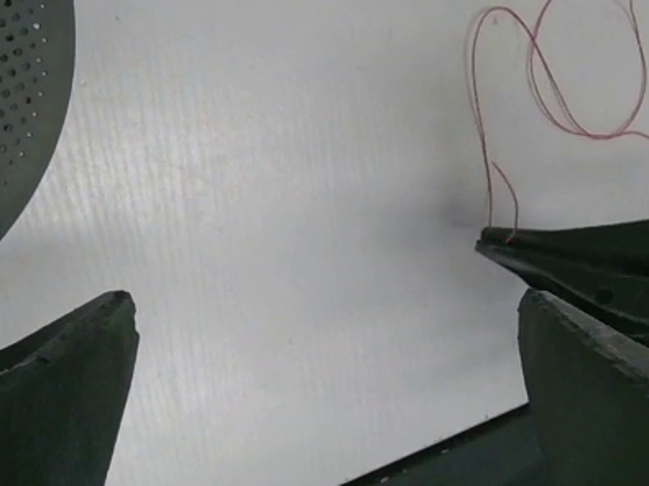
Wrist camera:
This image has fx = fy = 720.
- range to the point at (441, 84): 38 cm
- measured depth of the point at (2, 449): 9 cm
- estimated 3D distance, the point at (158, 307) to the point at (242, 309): 4 cm
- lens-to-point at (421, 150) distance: 38 cm
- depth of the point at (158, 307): 31 cm
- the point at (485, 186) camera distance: 41 cm
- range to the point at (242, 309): 33 cm
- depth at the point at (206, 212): 32 cm
